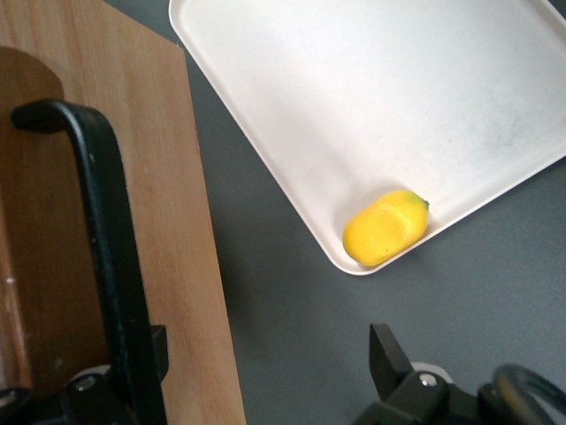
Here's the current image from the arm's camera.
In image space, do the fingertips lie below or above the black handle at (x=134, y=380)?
In the photo, the fingertips are above the black handle at (x=134, y=380).
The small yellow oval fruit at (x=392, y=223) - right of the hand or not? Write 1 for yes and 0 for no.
1
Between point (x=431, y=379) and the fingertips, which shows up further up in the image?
The fingertips are further up in the image.
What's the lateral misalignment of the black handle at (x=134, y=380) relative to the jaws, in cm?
My estimate is 3.9 centimeters left.
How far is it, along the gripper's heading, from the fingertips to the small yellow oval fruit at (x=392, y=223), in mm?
137 millimeters or so.
